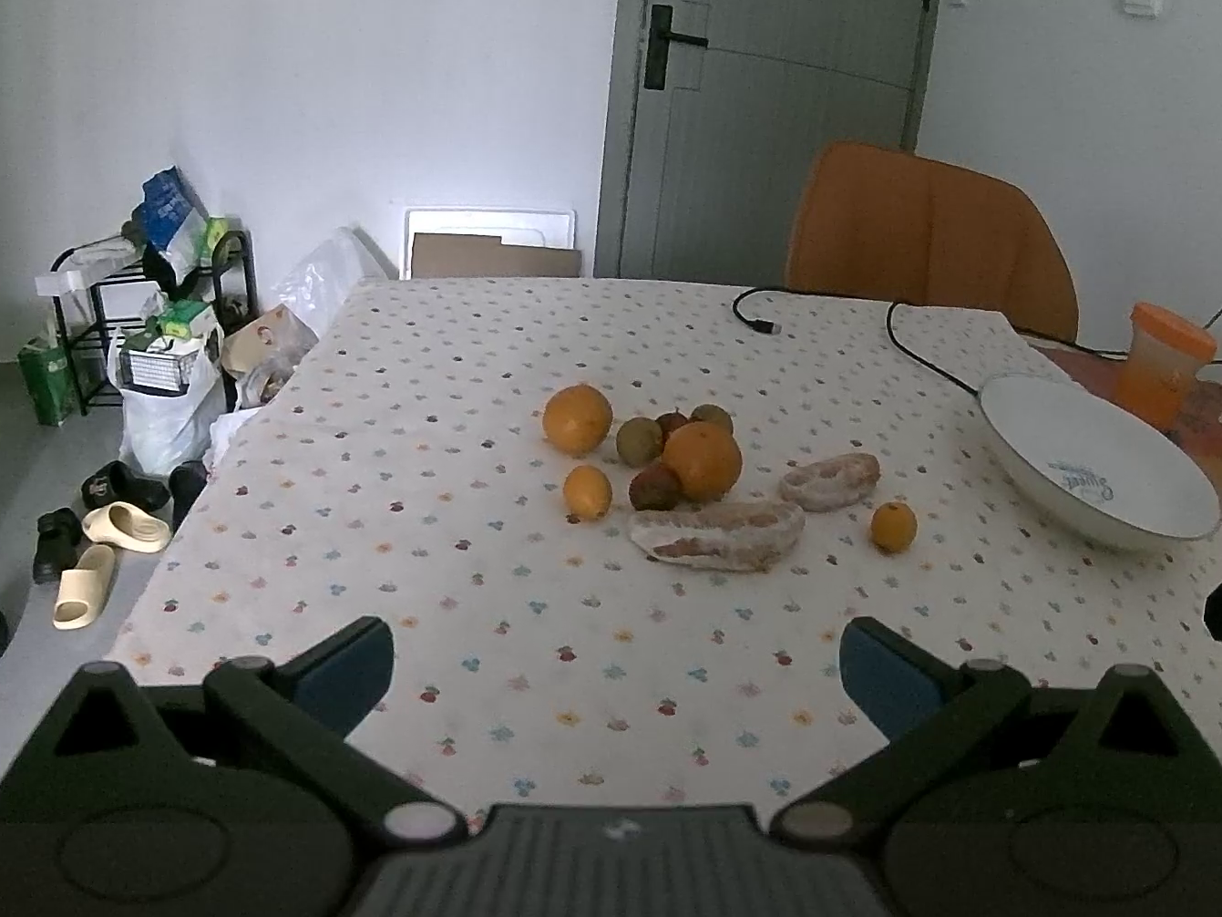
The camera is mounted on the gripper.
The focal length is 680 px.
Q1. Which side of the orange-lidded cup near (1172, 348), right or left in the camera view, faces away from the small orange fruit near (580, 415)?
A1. right

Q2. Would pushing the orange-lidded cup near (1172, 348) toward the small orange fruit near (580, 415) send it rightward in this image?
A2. no

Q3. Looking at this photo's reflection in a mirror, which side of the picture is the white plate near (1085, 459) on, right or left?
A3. left

